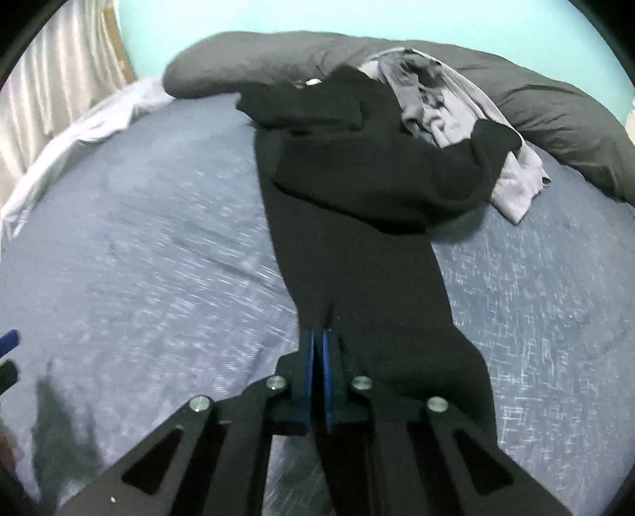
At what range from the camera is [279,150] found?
218 mm

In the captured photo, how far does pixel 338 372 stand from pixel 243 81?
2.633ft

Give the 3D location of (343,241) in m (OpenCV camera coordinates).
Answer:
(0.023, -0.025, 0.200)

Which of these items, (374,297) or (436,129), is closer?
(374,297)

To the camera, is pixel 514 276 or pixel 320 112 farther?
pixel 320 112

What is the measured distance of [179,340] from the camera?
0.164 meters

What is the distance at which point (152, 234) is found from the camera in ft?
0.776

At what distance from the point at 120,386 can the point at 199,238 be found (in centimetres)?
16.4

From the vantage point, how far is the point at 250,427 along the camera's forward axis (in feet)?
0.189

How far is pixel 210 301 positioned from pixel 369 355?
0.421 feet

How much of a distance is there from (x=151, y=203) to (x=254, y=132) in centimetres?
21.1

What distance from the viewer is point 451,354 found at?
0.445 ft

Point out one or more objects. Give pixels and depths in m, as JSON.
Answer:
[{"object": "black garment", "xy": [357, 246], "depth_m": 0.197}]

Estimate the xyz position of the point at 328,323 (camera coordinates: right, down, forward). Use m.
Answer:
(0.008, 0.035, 0.162)

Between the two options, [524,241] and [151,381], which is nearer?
[151,381]

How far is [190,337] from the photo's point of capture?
0.166 metres

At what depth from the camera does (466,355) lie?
0.133 metres

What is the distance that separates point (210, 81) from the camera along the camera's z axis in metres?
0.568
